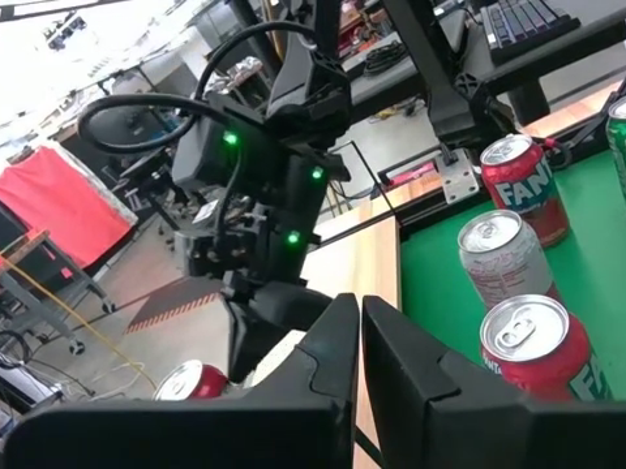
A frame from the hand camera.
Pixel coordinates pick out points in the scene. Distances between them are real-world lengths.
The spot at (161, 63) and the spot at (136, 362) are 382 centimeters apart.
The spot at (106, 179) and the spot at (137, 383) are 340 centimeters apart.
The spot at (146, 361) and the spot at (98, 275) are 274 centimeters apart.
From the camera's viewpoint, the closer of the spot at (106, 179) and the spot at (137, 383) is the spot at (137, 383).
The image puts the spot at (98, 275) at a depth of 519 centimeters.
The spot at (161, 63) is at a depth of 523 centimeters.
